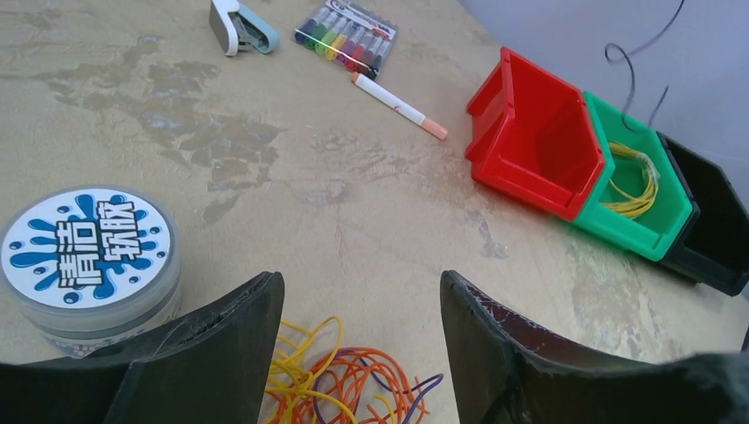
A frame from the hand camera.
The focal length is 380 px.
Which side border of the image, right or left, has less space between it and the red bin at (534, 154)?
right
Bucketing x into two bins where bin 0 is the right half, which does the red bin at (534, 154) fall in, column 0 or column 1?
column 0
